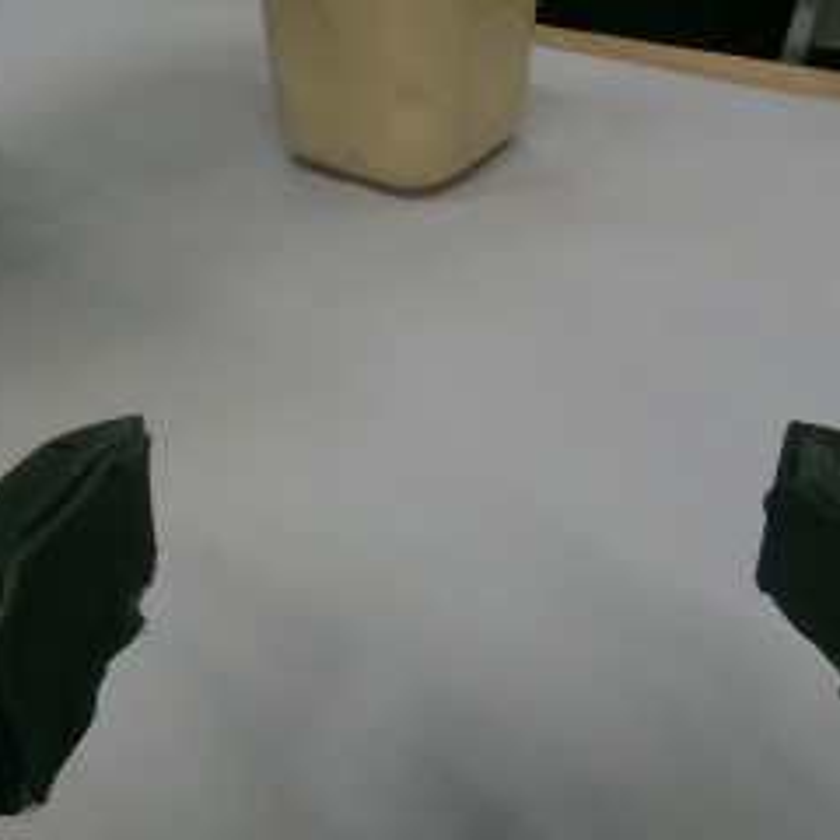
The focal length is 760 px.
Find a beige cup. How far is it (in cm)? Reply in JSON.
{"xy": [400, 85], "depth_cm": 25.8}
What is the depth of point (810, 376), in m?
0.21
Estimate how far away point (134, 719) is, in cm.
14.8
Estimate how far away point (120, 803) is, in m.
0.14
